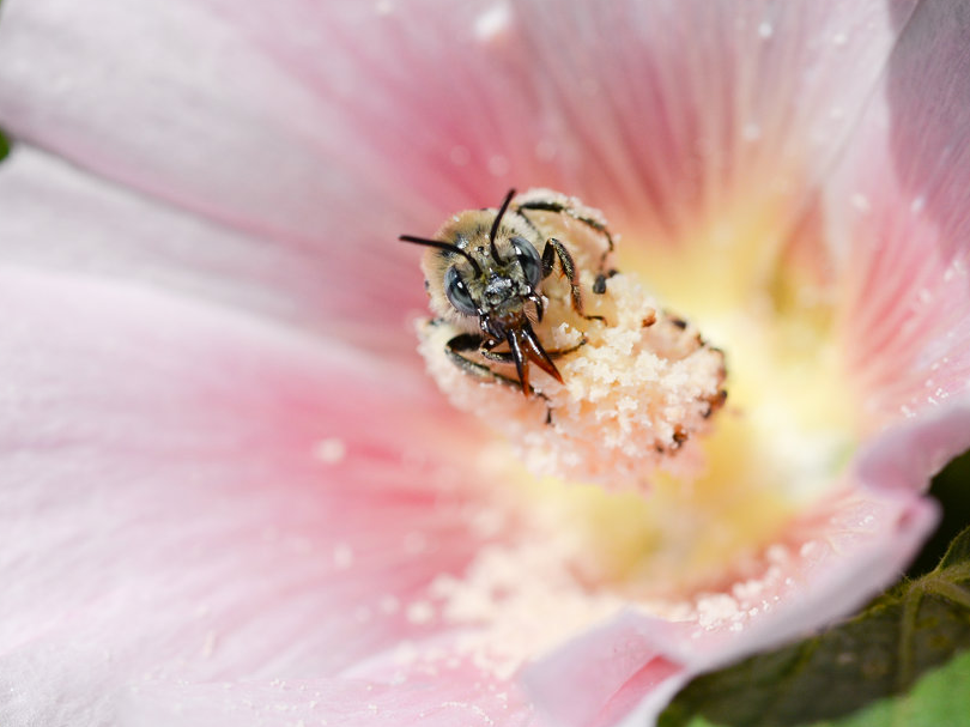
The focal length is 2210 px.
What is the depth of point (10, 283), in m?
0.108
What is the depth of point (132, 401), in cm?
10.8
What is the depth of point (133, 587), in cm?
10.4
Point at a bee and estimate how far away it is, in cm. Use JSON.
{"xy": [507, 280], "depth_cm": 10.1}
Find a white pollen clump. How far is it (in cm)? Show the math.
Location: (598, 387)
Opposite edges: (436, 381), (723, 393)
Size in the image = √((723 - 436)² + (393 - 381)²) = 287 px
Actual size ≈ 1.4 cm
Distance from the camera = focal length · actual size / size in the image = 2210 · 1.4 / 287 = 10.8 cm
